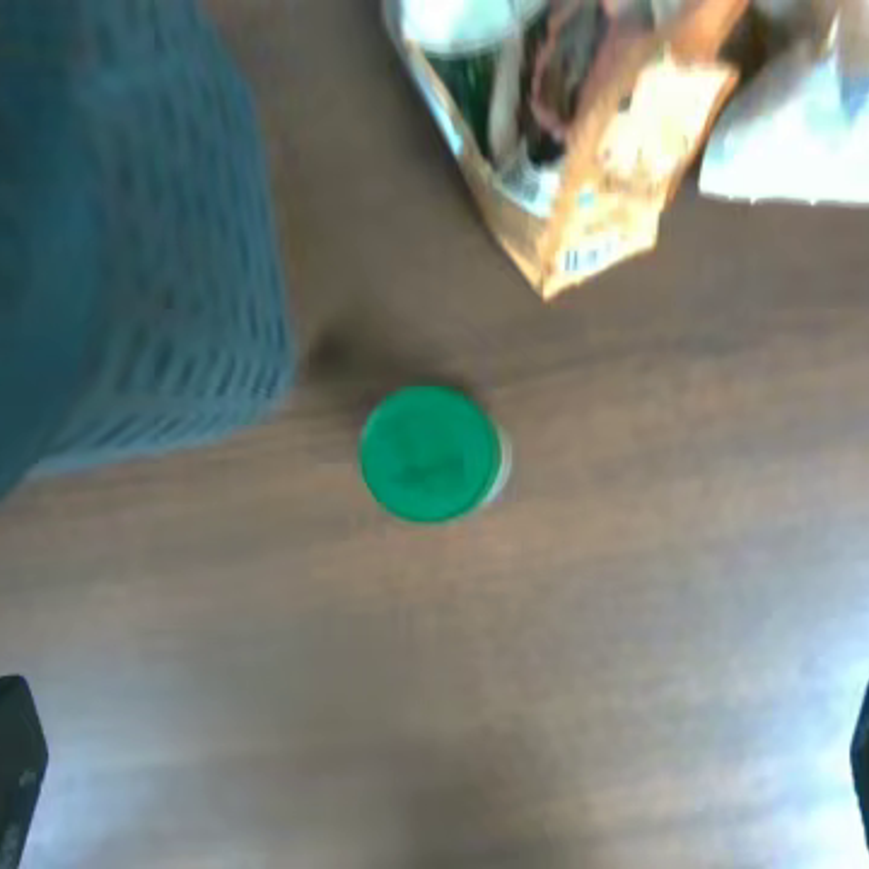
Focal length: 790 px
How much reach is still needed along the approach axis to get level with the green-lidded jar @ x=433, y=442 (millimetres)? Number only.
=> 264
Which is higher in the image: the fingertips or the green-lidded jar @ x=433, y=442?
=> the green-lidded jar @ x=433, y=442
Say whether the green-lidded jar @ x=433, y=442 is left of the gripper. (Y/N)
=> Y
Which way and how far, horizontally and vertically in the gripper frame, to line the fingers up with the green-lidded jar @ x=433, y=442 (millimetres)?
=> 13 to the left, 87 down
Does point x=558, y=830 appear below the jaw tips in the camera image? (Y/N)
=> Y
